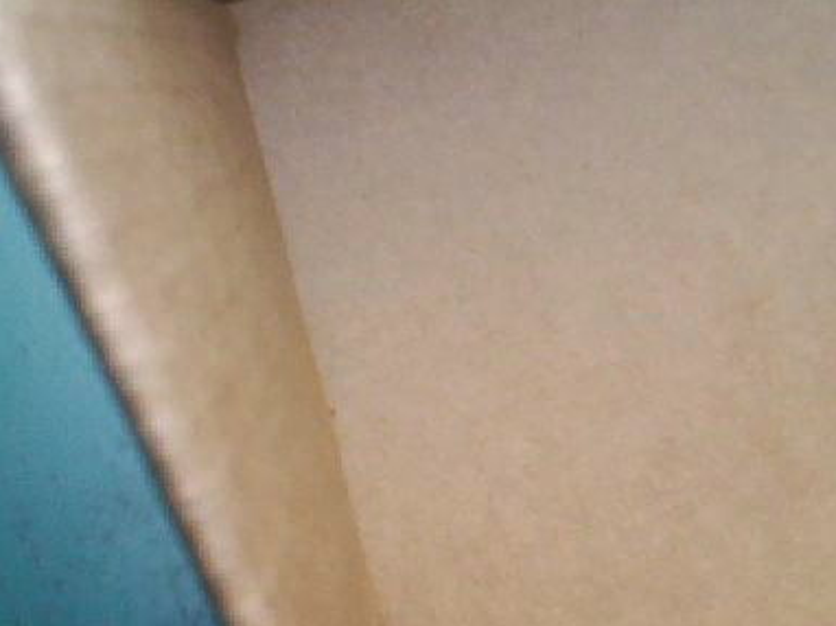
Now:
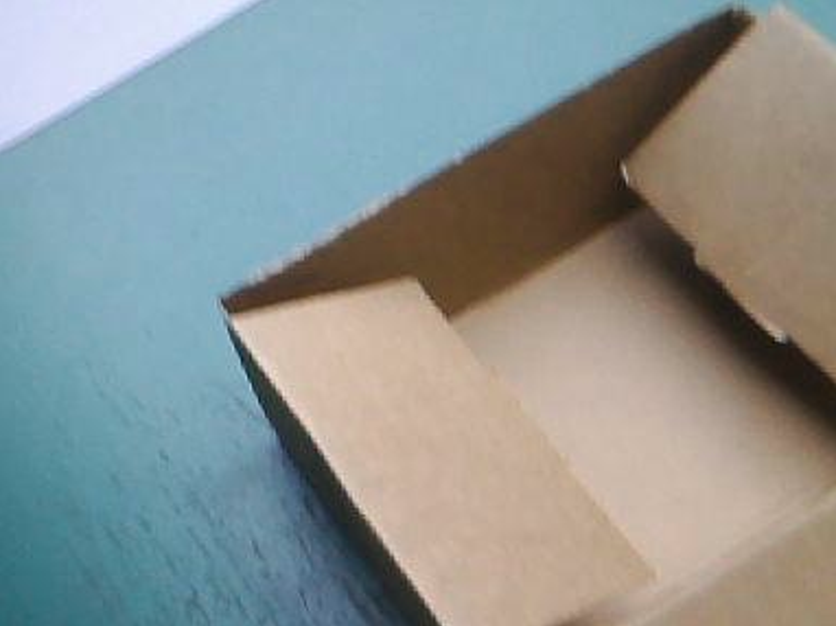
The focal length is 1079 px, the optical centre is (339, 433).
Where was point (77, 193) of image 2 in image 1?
out of view
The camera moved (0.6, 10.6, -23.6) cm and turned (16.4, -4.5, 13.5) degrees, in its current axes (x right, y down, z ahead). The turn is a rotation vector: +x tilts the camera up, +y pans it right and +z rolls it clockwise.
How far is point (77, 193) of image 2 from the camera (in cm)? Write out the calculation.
Match in image 1: out of view, so can't triangulate
Depth ~ 61.6 cm
